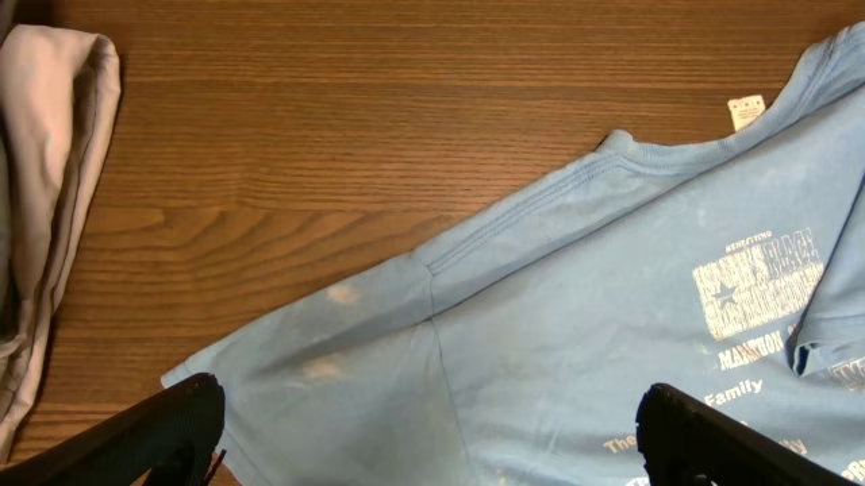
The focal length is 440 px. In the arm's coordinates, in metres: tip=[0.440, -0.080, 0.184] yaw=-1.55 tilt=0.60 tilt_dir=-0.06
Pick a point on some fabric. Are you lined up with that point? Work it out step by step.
Fabric: pixel (457, 371)
Spot straight below the gripper: (417, 337)
Offset right in the picture ≈ 0.027 m
Offset up in the picture ≈ -0.022 m
Picture right, in the arm's axes = (cos(yaw), sin(yaw)) = (cos(-1.55), sin(-1.55)) = (0.021, -1.000)
Picture up, in the arm's axes = (-sin(yaw), cos(yaw)) = (1.000, 0.021)
Move = offset right * picture right + offset up * picture up = 0.027 * (0.021, -1.000) + (-0.022) * (1.000, 0.021) = (-0.021, -0.027) m
Goal = tip + move = (0.440, -0.080) + (-0.021, -0.027) = (0.419, -0.107) m
Length of the move = sqrt((-0.021)^2 + (-0.027)^2) = 0.034 m
Lined up (within 0.02 m)? 0.034 >= 0.02, so no
